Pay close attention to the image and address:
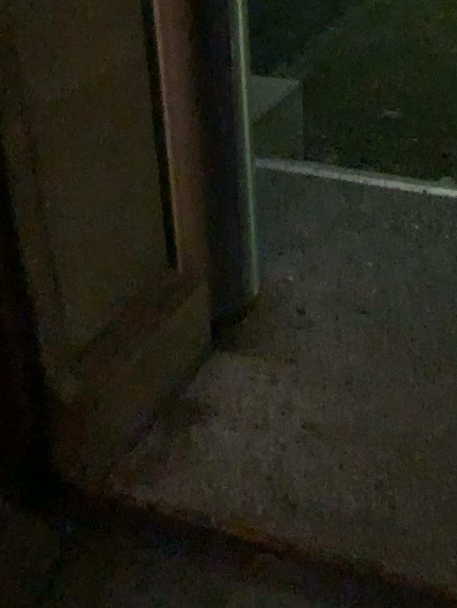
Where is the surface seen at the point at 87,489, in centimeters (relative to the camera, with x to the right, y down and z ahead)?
(-27, 35, 189)

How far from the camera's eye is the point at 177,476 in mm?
1913

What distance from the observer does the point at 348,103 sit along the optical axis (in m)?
4.71

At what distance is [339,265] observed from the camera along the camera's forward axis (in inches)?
103

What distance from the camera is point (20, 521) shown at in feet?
5.52

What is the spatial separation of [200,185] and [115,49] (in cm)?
44

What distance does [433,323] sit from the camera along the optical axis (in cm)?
235

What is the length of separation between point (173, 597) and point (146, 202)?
79cm

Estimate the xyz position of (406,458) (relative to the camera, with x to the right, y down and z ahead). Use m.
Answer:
(0.36, 0.31, 1.91)

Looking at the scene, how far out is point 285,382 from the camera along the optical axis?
7.12 feet

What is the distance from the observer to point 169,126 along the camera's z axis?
6.48 ft

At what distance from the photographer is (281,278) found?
2.57 meters

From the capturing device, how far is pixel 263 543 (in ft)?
5.76

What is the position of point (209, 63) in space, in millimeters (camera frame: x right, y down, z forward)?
(-42, -514, 2027)
